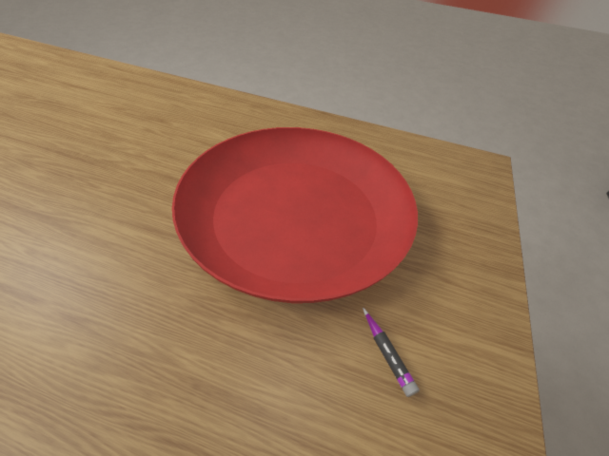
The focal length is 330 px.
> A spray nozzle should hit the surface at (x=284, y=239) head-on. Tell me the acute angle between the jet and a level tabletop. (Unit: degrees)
90 degrees.
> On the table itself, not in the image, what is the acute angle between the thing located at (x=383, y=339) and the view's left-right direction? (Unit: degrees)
67 degrees.
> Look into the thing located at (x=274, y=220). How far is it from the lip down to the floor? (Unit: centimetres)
3.4 cm.
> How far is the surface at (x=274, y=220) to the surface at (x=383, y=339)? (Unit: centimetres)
18.4 cm.
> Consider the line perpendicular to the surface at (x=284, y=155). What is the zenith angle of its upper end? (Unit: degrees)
29 degrees.
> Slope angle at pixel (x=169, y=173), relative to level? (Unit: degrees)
0 degrees.
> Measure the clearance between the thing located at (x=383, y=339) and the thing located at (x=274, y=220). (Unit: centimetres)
2.0 cm.
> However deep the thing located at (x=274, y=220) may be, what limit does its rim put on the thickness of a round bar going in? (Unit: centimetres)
27.5 cm.
